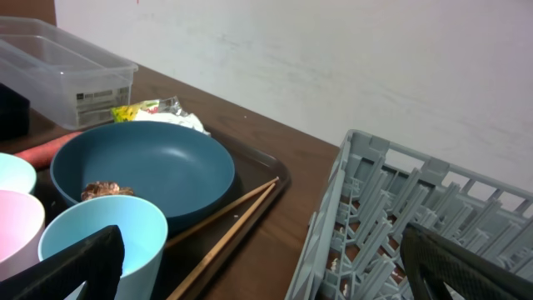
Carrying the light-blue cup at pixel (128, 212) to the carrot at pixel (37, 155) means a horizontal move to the left in the frame.
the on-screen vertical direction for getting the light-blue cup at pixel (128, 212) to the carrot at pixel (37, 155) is up
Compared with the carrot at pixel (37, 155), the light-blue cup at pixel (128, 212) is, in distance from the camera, closer.
